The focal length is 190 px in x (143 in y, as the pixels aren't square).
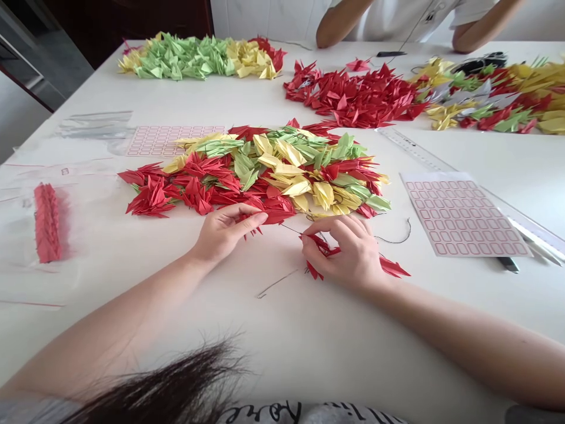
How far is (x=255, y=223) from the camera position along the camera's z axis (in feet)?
0.72

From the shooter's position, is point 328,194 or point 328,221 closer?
point 328,221

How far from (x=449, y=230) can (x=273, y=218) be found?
298 mm

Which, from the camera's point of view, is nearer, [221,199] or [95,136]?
[221,199]

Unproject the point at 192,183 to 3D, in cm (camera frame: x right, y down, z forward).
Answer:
(-14.1, -5.9, 27.3)

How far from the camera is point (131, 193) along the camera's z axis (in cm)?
29.6

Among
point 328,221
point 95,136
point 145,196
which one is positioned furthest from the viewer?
point 95,136

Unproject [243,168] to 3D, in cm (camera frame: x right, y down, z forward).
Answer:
(-6.8, -9.9, 31.6)

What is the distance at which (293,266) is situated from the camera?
284 mm

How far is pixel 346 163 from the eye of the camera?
0.32 meters

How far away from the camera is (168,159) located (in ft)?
1.10

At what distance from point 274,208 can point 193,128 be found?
313 mm

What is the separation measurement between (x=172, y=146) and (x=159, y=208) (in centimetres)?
20.3

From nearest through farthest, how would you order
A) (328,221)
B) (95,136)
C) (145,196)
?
1. (328,221)
2. (145,196)
3. (95,136)

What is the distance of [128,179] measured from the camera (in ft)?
0.94

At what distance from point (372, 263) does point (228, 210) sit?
7.20 inches

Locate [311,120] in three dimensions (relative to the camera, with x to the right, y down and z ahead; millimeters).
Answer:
(65, -282, 458)

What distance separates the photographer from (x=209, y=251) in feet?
0.69

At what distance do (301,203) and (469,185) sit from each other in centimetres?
30.9

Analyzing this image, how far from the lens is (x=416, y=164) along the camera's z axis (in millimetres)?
418

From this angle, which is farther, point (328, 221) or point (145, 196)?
point (145, 196)

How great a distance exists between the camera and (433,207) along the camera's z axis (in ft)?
1.21

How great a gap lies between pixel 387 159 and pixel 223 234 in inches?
15.07
